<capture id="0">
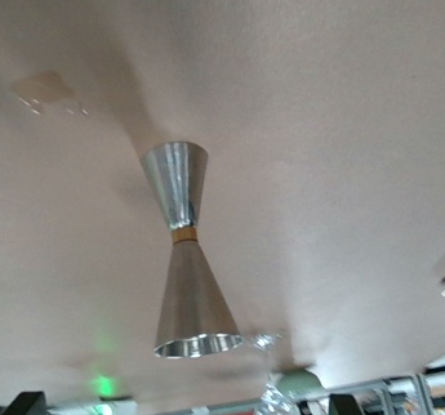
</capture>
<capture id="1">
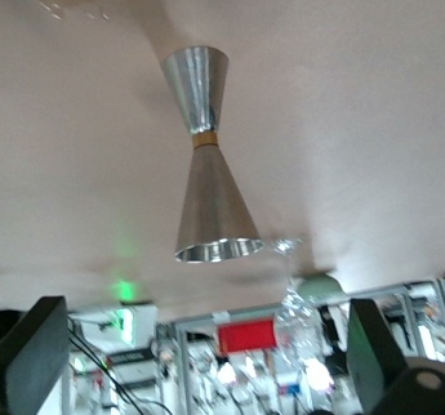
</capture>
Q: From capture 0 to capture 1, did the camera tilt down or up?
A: Down.
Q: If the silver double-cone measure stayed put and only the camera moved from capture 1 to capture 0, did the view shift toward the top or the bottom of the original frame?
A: The top.
